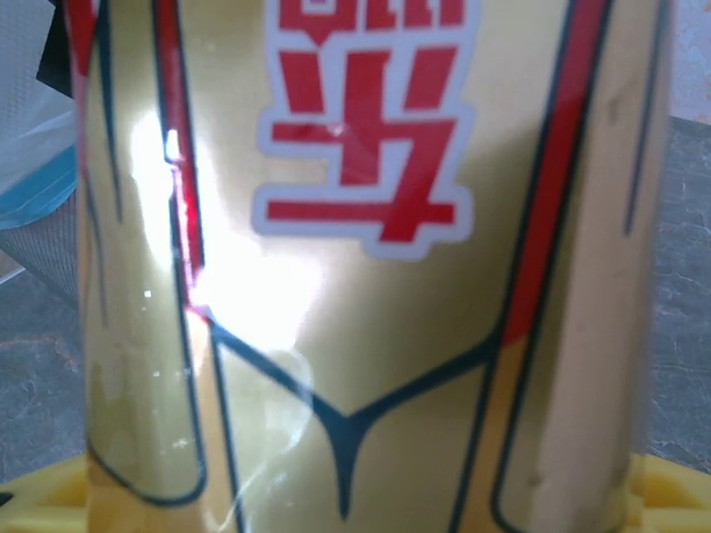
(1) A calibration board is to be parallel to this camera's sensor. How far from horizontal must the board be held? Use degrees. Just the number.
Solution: 45
